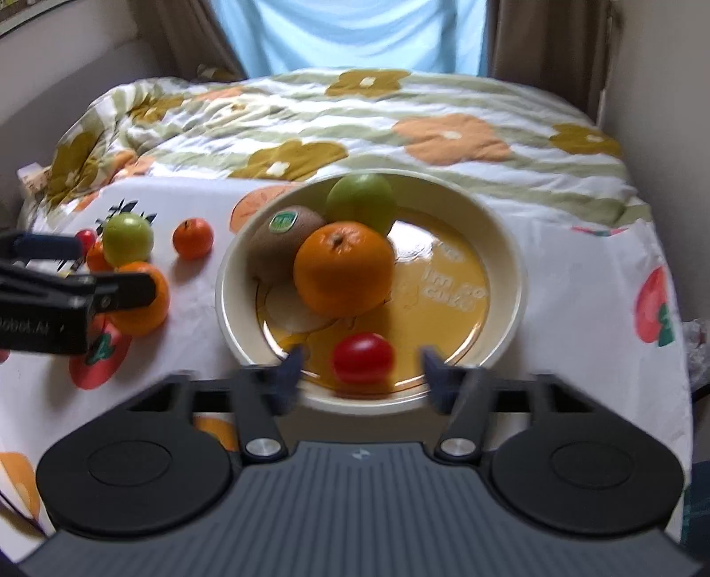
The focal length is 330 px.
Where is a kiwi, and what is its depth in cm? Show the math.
Pixel: (272, 249)
Opposite edges: (257, 279), (303, 206)
Span in the image = sqrt((303 - 257)^2 + (279 - 206)^2) = 86 px
Physical span ≈ 6.1 cm
Depth = focal length * physical span / span in the image = 330 * 6.1 / 86 = 23.4 cm
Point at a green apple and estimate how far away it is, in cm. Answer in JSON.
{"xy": [363, 199], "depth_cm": 22.0}
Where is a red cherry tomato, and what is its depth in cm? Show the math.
Pixel: (363, 359)
Opposite edges: (331, 358), (393, 358)
Span in the image = 393 - 331 = 62 px
Physical span ≈ 3.3 cm
Depth = focal length * physical span / span in the image = 330 * 3.3 / 62 = 17.6 cm
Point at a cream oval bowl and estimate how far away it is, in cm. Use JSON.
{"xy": [427, 195], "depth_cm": 26.0}
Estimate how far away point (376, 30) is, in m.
1.185
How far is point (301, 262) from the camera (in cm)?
19.5
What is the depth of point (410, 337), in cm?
19.8
